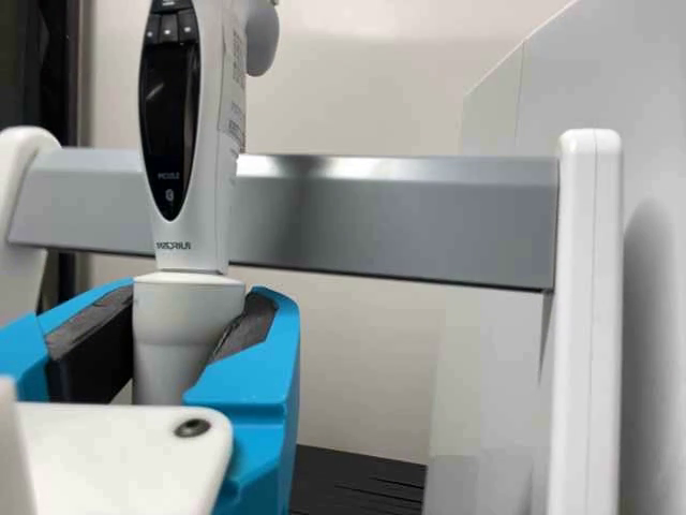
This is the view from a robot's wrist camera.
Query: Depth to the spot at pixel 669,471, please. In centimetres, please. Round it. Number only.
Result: 16
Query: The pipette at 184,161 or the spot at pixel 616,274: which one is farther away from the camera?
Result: spot at pixel 616,274
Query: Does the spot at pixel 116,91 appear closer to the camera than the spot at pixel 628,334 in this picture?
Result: no
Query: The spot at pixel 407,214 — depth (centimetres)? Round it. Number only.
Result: 18
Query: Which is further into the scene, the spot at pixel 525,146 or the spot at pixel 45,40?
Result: spot at pixel 45,40
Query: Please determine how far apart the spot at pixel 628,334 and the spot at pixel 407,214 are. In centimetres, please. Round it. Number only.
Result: 10
